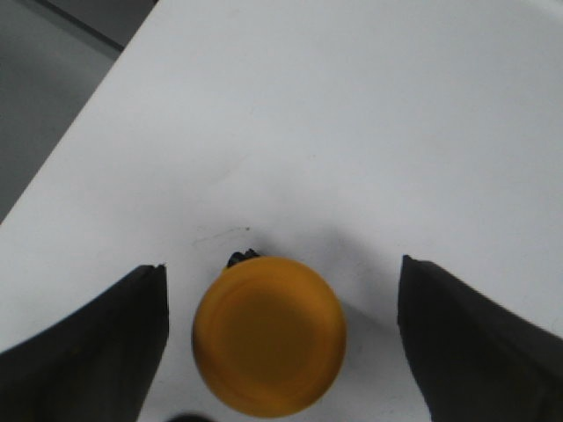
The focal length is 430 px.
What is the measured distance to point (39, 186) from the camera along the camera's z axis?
0.614 feet

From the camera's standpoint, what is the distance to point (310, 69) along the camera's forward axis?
0.199 m

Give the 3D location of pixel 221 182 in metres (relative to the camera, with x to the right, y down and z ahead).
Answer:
(-0.027, -0.004, 0.190)

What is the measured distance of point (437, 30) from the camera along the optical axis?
0.668 ft

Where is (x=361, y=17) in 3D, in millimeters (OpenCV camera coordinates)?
(37, -82, 204)

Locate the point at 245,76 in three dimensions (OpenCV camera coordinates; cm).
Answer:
(-1.7, -5.3, 19.8)

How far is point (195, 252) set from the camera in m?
0.185

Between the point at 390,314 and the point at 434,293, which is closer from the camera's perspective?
the point at 434,293

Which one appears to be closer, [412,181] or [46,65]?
[412,181]

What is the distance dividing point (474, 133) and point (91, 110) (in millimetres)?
172

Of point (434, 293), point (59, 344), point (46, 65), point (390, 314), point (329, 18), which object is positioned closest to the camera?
point (59, 344)

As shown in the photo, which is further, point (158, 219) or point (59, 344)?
point (158, 219)

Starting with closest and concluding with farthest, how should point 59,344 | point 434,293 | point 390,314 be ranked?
1. point 59,344
2. point 434,293
3. point 390,314

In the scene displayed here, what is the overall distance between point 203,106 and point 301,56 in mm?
51

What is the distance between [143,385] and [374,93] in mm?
151

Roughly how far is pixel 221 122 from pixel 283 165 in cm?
3.4

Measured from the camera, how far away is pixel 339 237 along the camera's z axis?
187mm

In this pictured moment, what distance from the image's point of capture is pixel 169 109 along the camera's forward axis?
7.67 inches

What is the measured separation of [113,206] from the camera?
18.7 centimetres

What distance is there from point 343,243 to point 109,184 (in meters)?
0.105

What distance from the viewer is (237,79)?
19.8 cm

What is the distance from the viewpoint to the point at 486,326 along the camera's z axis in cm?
8.0
